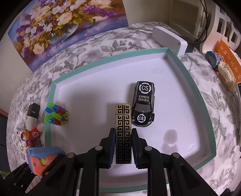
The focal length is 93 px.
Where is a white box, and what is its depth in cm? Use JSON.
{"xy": [168, 40], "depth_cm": 16.7}
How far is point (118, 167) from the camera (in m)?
0.119
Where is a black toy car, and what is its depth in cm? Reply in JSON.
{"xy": [144, 104], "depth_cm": 12.3}
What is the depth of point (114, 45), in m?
0.230
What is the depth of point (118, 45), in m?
0.227
